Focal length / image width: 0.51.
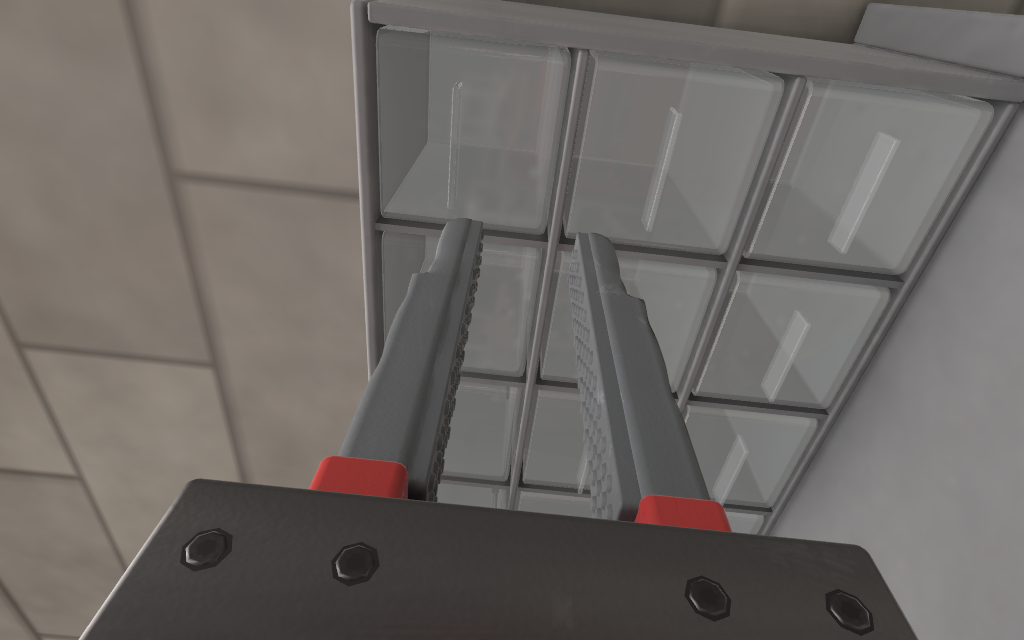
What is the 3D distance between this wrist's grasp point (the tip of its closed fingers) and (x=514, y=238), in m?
0.120

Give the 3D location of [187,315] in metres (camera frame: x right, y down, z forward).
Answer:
(-0.311, -0.004, 0.516)

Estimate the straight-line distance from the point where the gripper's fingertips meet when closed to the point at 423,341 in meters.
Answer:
0.070

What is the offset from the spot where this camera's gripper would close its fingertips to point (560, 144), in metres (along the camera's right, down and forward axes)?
(0.020, -0.068, 0.108)

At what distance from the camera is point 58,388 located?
1.880 ft

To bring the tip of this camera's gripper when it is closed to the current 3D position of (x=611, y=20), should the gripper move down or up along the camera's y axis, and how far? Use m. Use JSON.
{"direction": "up", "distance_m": 0.146}

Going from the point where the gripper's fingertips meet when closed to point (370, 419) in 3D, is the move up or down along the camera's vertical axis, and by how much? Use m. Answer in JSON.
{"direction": "down", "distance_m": 0.037}

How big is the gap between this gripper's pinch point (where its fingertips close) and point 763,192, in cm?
16.0

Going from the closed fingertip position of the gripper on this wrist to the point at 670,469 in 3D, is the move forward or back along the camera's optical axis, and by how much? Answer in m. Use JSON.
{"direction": "back", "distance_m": 0.082}

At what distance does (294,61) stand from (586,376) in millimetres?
383

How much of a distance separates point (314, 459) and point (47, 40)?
443 millimetres

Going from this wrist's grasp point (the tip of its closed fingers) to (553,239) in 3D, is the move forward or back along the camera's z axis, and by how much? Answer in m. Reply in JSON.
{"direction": "forward", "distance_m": 0.116}

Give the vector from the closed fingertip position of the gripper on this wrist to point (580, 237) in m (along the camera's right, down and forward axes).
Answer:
(0.016, -0.003, -0.008)

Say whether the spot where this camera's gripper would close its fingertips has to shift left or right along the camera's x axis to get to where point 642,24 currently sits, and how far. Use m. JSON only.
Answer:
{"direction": "right", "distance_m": 0.068}

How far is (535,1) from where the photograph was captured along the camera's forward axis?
0.367 metres

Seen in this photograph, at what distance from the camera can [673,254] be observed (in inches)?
11.40

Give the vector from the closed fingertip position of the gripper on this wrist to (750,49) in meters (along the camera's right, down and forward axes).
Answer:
(0.098, -0.095, 0.065)

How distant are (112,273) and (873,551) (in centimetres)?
62.5

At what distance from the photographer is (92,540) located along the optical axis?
2.356 ft

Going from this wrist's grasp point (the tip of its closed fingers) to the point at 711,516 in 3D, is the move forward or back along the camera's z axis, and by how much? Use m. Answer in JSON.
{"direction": "back", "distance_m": 0.091}
